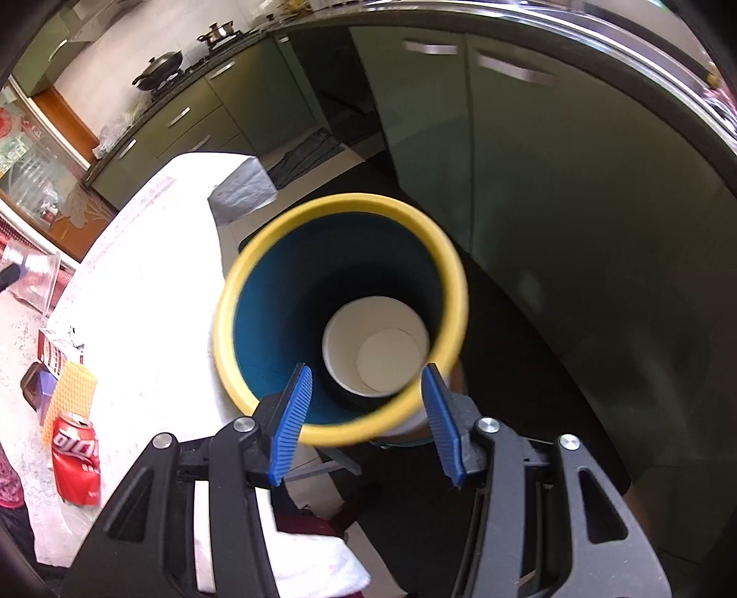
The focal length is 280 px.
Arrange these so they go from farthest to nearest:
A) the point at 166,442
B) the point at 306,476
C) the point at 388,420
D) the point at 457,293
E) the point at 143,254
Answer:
the point at 306,476, the point at 143,254, the point at 457,293, the point at 388,420, the point at 166,442

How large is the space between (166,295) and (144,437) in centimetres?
14.3

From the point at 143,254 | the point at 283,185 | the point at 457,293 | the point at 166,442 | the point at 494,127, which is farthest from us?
the point at 283,185

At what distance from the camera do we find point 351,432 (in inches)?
7.24

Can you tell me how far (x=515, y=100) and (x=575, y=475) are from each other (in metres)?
0.456

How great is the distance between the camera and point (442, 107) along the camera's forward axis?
0.464 metres

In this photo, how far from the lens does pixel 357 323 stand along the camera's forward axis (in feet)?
1.218

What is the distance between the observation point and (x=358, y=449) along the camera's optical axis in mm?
771

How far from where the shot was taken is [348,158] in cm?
131.8

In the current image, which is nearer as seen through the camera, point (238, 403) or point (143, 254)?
point (238, 403)

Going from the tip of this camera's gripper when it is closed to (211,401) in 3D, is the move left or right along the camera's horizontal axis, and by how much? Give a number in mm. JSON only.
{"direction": "left", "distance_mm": 134}

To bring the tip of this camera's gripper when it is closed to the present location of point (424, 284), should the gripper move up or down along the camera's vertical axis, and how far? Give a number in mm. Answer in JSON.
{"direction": "up", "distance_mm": 54}

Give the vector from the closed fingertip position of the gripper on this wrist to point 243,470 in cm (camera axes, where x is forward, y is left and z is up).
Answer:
(-6.9, 3.3, -0.8)

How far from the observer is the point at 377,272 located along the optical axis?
0.344 meters

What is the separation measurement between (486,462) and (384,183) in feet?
4.001

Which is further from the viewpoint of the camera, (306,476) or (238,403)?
(306,476)

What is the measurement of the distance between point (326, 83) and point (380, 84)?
1.507 feet

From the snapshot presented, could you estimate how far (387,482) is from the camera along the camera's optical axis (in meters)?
0.706

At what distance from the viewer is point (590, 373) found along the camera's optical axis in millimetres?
512

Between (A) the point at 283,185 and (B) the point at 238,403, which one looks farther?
(A) the point at 283,185

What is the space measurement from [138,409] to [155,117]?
1.524m

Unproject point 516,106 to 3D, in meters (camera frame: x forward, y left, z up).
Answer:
(0.304, -0.227, 0.292)

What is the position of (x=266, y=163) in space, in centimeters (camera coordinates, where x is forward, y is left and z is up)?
(148.7, 59.6, 83.2)

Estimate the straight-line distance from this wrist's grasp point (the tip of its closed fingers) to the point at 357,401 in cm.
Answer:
21.4

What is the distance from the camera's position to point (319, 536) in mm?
203

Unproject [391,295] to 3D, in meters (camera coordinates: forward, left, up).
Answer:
(0.371, -0.034, 0.008)

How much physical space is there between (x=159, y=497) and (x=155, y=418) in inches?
7.74
